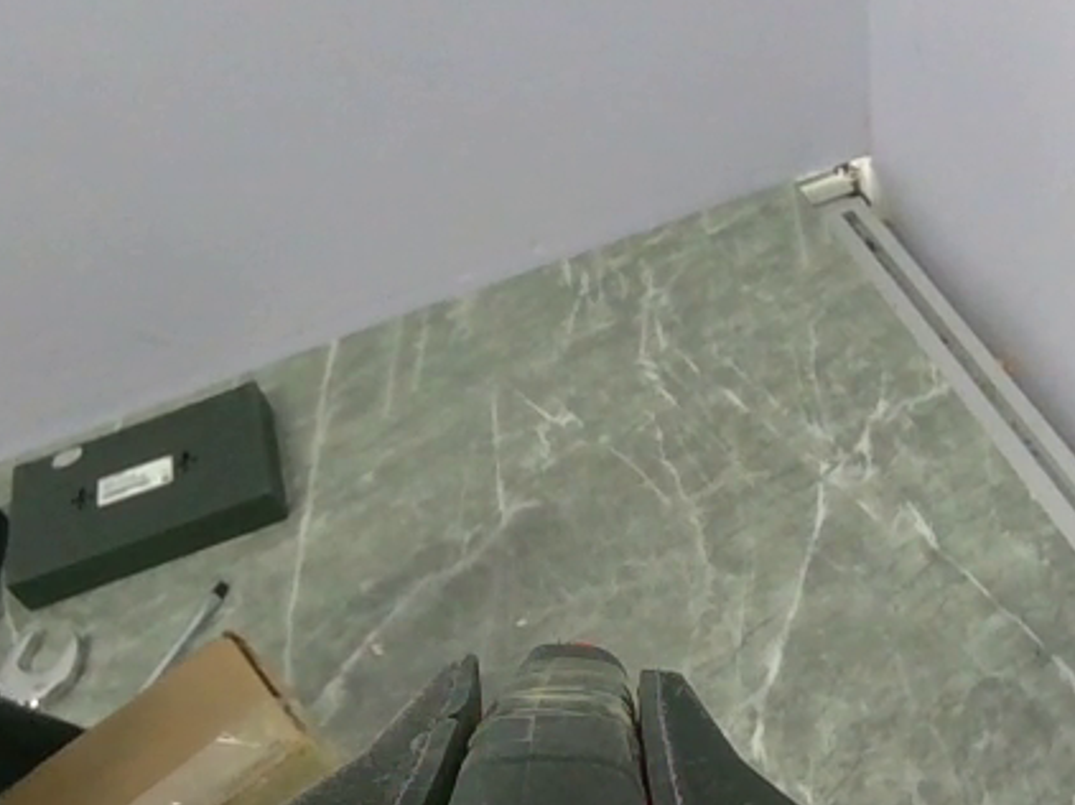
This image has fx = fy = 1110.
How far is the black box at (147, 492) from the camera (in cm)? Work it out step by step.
Actual size ≈ 16.1 cm
Edges: (11, 542), (275, 447)
Size in the image = sqrt((275 - 11)^2 + (542 - 447)^2) = 281 px
Depth = focal length * actual size / size in the image = 1110 * 16.1 / 281 = 63.6 cm
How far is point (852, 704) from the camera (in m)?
0.507
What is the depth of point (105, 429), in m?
0.722
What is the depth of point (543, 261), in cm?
73.9
